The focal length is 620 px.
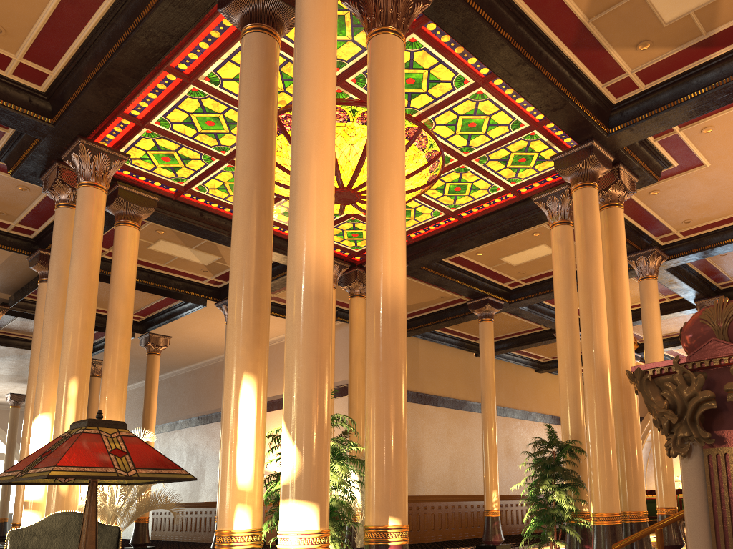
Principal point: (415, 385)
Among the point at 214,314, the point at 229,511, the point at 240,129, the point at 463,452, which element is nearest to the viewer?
the point at 229,511

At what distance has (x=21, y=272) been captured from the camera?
13755 mm

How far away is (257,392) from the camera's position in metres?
5.07

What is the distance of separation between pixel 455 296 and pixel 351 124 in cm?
788

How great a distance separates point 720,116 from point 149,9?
7188mm

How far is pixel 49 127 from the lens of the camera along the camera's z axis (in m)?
7.91

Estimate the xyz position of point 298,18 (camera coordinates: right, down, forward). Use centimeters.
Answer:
(-99, -300, 508)

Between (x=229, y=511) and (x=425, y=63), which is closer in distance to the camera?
(x=229, y=511)

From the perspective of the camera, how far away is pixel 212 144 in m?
8.84

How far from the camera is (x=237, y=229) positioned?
17.4ft

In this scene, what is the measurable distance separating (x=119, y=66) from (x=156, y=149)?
83.7 inches

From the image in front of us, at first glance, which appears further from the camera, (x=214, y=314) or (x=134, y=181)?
(x=214, y=314)

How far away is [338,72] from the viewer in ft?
24.4

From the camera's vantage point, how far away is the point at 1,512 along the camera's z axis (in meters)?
24.5

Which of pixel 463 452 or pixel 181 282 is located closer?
pixel 181 282

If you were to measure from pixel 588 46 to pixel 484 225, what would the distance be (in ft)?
14.1

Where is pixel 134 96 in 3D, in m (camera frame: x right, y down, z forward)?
(-3.53, -3.58, 7.71)

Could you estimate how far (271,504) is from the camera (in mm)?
18463

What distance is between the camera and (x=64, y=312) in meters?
8.58

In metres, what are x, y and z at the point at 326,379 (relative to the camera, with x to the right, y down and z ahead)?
(-0.65, -0.04, 4.55)

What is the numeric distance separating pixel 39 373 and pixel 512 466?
16.0m

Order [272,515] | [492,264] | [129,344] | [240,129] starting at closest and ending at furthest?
[240,129] < [129,344] < [492,264] < [272,515]

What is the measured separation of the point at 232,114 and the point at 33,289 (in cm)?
826
